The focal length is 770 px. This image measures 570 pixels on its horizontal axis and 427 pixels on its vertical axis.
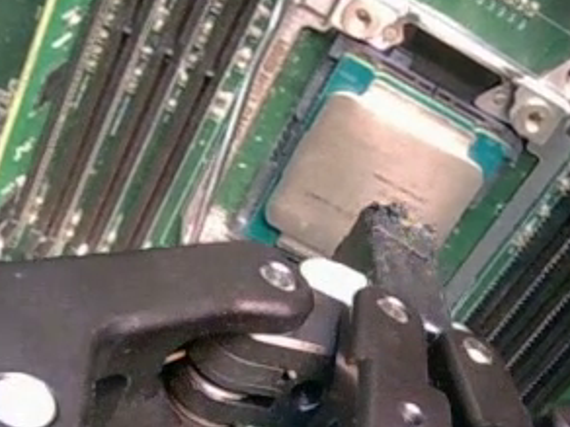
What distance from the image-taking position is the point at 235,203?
0.200 metres

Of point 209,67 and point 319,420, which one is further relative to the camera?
point 209,67

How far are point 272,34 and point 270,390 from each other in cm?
9.8

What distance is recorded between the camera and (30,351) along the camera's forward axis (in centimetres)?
7.6

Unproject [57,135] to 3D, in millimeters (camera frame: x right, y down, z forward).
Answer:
(-55, -18, 193)

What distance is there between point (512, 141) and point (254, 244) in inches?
3.60

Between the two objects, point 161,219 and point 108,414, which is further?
point 161,219

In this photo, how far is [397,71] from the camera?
0.592 ft

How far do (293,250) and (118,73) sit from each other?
0.060 metres

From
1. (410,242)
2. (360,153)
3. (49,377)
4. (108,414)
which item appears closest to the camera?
(49,377)

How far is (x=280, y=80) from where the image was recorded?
0.187 m

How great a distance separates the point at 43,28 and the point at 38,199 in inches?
2.30

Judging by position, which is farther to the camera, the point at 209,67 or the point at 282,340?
the point at 209,67

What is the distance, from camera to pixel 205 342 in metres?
0.105

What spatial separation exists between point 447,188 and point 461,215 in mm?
14

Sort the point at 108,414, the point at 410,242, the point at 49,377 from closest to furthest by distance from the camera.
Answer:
the point at 49,377, the point at 108,414, the point at 410,242

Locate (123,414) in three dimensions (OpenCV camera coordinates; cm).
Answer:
(-2.1, 2.7, 10.2)

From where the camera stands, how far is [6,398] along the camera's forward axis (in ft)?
0.225

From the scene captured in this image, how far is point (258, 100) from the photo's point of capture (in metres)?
0.189

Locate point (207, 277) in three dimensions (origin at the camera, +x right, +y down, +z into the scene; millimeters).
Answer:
(-10, 9, 104)

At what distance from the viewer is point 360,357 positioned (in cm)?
10.0

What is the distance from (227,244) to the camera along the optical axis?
0.115m
